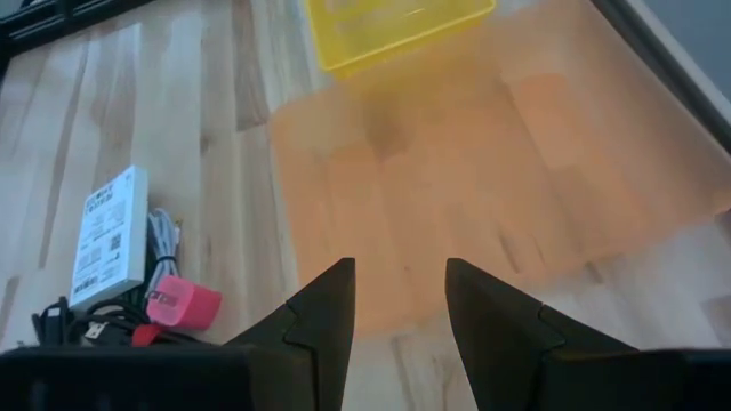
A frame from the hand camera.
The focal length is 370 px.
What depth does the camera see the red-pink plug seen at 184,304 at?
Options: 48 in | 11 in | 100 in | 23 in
11 in

